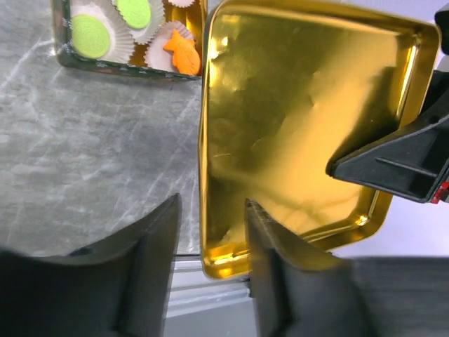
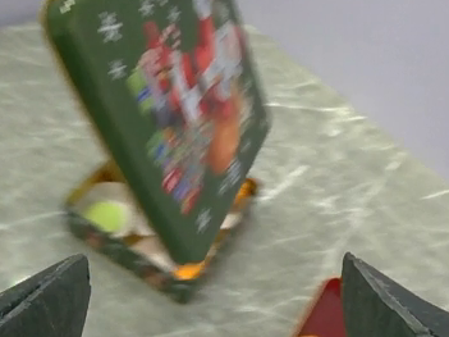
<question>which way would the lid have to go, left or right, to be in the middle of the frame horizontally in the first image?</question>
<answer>left</answer>
